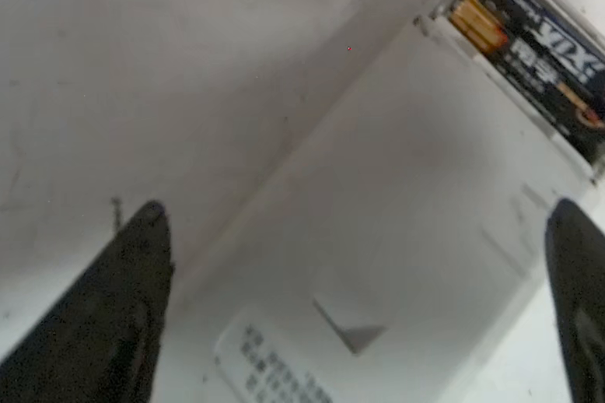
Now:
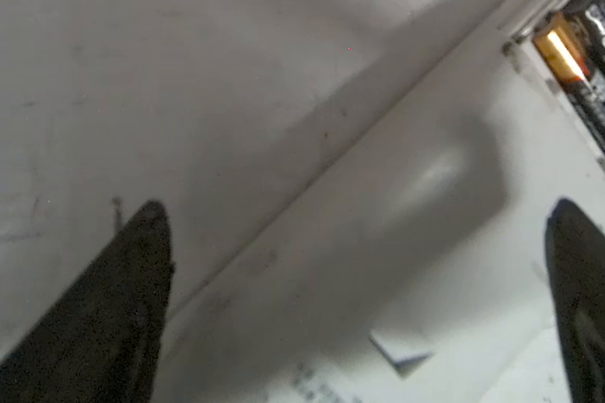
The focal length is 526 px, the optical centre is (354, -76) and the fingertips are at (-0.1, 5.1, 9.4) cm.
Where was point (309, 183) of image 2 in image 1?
[273, 166]
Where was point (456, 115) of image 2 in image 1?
[400, 97]
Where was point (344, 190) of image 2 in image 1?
[305, 173]
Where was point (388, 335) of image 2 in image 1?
[332, 301]
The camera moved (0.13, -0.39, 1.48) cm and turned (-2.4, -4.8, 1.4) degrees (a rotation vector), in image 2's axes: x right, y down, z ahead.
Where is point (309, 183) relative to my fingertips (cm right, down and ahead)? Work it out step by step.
Match in image 1: (273, 166)
Lens distortion: small
Without the rotation = (273, 166) rotated by (2.4, 4.8, -1.4) degrees = (324, 139)
Disparity in y = 139 - 183 = -44 px
Pixels from centre = 139 - (-76) = 215 px
Depth = (focal length * move down - pixels from centre * move ahead) / disparity = (526 * (-0.39) - 215 * 1.48) / (-44) = (-205.14 - 318.2) / (-44) = -523.34 / (-44) = 11.9 cm
Right of the camera ~ -1.0 cm
Down from the camera ~ 5.5 cm
Offset = (right, down, depth) - fingertips = (-1.0, 5.5, 11.9) - (-0.1, 5.1, 9.4) = (-0.9, 0.4, 2.5) cm
Between the fingers? no
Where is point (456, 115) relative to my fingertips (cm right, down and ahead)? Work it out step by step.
Match in image 1: (400, 97)
Lens distortion: small
Without the rotation = (400, 97) rotated by (2.4, 4.8, -1.4) degrees = (448, 73)
Disparity in y = 73 - 115 = -42 px
Pixels from centre = 73 - (-76) = 149 px
Depth = (focal length * move down - pixels from centre * move ahead) / disparity = (526 * (-0.39) - 149 * 1.48) / (-42) = (-205.14 - 220.52) / (-42) = -425.66 / (-42) = 10.1 cm
Right of the camera ~ 2.0 cm
Down from the camera ~ 3.4 cm
Offset = (right, down, depth) - fingertips = (2.0, 3.4, 10.1) - (-0.1, 5.1, 9.4) = (2.1, -1.7, 0.7) cm
Between the fingers? maybe
